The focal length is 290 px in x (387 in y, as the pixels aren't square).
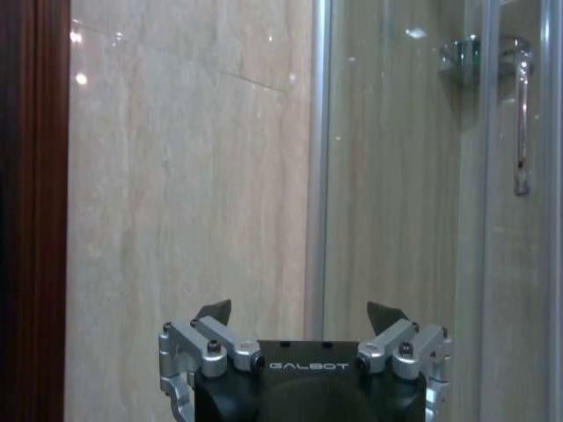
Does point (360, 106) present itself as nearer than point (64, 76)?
No

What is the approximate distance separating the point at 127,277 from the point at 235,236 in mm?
188

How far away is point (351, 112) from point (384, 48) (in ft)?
0.390

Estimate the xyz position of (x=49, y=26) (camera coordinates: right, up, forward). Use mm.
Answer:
(-325, 195, 399)

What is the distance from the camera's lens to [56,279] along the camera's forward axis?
40.1 cm

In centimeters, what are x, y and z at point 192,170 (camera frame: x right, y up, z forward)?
(-16.1, 5.8, 50.7)

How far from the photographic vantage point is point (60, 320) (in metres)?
0.405

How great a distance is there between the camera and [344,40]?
0.667 metres

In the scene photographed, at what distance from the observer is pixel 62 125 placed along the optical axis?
1.318 ft

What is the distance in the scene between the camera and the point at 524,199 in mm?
400

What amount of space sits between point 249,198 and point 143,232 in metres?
0.195

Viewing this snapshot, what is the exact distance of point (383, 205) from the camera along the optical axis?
613 millimetres

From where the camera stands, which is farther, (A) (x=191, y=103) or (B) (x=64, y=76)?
(A) (x=191, y=103)

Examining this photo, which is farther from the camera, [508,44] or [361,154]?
[361,154]

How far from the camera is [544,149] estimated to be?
382 millimetres

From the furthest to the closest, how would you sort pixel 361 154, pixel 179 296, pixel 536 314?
pixel 361 154 > pixel 179 296 > pixel 536 314

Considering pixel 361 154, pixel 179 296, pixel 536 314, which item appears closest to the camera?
pixel 536 314

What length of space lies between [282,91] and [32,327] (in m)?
0.514

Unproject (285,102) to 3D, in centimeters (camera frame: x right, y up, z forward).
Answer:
(0.4, 17.8, 61.1)

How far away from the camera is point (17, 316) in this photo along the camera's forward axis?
1.328 feet

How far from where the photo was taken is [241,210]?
56.1 centimetres

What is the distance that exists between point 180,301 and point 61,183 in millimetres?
221

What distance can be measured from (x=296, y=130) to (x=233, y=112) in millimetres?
149
